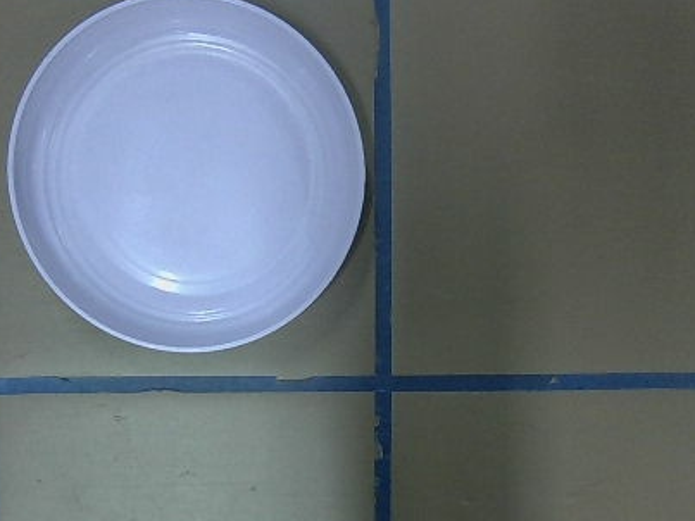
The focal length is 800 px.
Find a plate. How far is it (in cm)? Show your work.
Position in the image: (187, 156)
Edge pixels: (7, 171), (364, 171)
Size in pixels = 364 - 7 = 357 px
True size ≈ 20.4 cm
Depth = focal length · true size / size in pixels = 800 · 20.4 / 357 = 45.7 cm
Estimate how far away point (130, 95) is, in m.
0.461
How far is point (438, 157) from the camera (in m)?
0.469
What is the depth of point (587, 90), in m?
0.466
